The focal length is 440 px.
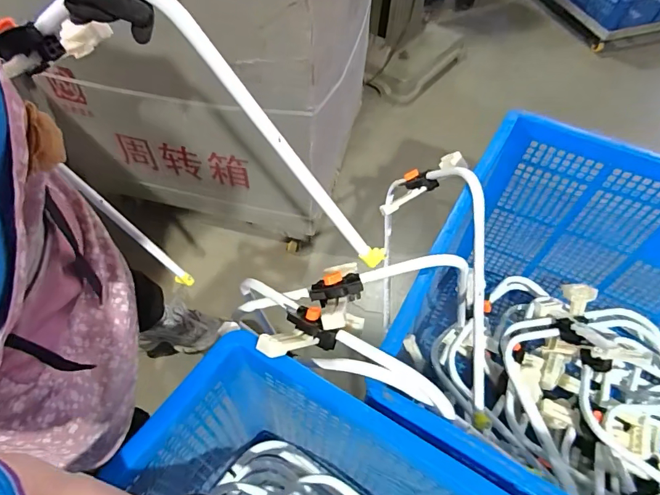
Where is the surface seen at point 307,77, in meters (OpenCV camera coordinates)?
(-0.048, -0.349, 0.926)

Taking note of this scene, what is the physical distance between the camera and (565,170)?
3.132ft

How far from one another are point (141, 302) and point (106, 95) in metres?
0.517

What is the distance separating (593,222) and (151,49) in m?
1.034

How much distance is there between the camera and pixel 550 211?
1.050m

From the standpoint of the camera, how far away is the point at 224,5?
809 mm

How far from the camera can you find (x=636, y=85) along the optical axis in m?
2.193

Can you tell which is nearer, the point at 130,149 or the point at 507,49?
the point at 130,149

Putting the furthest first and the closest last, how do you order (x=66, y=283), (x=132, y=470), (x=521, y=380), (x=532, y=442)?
(x=521, y=380), (x=532, y=442), (x=66, y=283), (x=132, y=470)

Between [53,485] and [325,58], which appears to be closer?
[53,485]

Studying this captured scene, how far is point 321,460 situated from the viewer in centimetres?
83.0

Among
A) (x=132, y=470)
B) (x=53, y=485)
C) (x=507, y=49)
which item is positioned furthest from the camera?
(x=507, y=49)

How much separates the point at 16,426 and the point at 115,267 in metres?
0.293

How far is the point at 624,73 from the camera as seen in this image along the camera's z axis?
226.1 cm

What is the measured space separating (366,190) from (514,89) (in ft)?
4.276

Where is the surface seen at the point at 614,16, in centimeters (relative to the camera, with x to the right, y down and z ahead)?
(140.1, -113.8, 231.1)

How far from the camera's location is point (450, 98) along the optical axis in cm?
257.0

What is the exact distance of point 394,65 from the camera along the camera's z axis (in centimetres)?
211.3

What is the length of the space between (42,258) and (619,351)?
3.660ft

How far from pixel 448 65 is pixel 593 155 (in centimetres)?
148.7

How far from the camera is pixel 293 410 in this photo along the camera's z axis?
2.195 ft

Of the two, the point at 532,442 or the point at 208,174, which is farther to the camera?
the point at 208,174

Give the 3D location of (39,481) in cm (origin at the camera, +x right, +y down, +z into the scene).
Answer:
(-24.5, 19.7, 35.0)
